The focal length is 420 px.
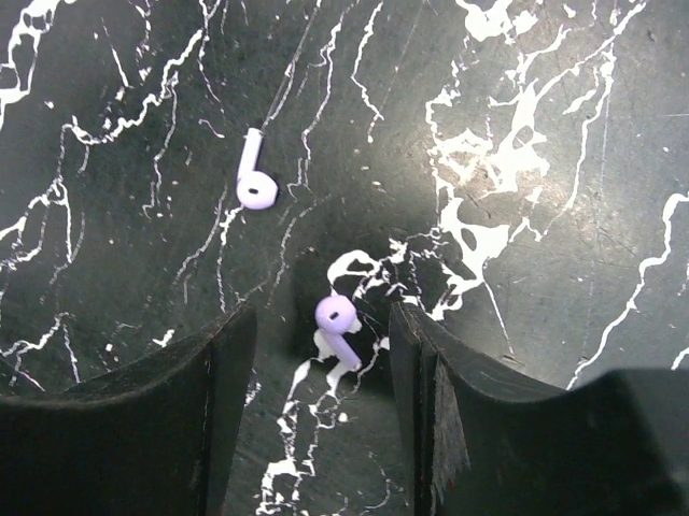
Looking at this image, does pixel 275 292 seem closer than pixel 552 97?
No

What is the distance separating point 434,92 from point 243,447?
0.178 m

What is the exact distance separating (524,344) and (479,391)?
0.115m

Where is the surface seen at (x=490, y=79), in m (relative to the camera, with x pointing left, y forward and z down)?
(-0.055, 0.159, -0.069)

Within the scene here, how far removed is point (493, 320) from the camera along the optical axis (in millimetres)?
170

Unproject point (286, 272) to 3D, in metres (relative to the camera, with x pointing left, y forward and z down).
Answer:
(0.025, 0.185, 0.005)

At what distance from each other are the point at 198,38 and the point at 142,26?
28 mm

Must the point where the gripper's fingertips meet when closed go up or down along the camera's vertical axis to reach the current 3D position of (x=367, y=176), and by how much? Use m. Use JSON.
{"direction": "up", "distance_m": 0.052}

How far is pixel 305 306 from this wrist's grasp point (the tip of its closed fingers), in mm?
37

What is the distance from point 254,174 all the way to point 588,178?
5.07 inches

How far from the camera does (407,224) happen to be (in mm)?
172

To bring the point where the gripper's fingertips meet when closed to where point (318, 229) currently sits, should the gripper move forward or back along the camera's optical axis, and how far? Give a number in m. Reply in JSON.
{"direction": "forward", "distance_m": 0.030}

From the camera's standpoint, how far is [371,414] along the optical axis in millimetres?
185

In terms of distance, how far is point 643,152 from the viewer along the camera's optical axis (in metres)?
0.152

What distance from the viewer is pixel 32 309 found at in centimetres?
21.4

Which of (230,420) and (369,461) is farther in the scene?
(369,461)

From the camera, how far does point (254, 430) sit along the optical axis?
19.7 cm

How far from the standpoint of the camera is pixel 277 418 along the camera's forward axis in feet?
0.636

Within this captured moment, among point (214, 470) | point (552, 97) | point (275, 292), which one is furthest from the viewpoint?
point (275, 292)

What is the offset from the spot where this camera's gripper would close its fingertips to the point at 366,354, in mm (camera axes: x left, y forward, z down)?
(-17, 32, 23)

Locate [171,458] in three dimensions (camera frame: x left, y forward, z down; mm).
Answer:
(29, 70, 33)

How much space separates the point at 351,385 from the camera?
0.185m

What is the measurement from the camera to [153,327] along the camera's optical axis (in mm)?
201

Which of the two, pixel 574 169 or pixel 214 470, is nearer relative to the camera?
pixel 214 470

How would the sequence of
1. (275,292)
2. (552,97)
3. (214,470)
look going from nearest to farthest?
1. (214,470)
2. (552,97)
3. (275,292)

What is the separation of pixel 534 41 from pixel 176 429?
0.557 ft

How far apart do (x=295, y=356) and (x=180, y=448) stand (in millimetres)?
115
